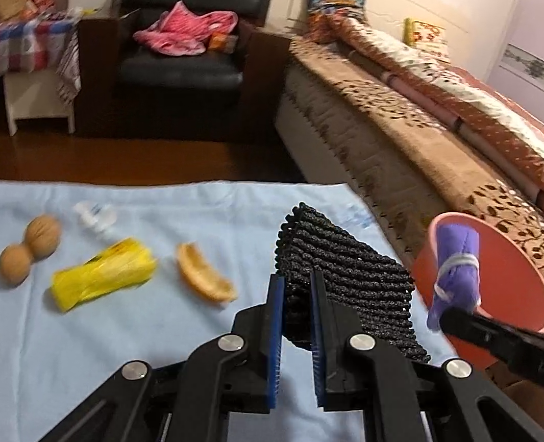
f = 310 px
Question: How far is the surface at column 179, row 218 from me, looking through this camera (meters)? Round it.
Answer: 0.31 meters

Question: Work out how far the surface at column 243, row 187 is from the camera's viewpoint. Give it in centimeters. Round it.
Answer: 36 centimeters

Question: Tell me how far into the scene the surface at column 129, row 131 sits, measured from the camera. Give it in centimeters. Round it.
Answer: 123 centimeters

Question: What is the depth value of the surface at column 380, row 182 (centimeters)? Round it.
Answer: 75 centimeters

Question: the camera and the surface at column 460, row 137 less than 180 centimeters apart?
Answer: Yes

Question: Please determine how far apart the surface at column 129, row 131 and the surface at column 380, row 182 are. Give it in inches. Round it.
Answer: 42 inches

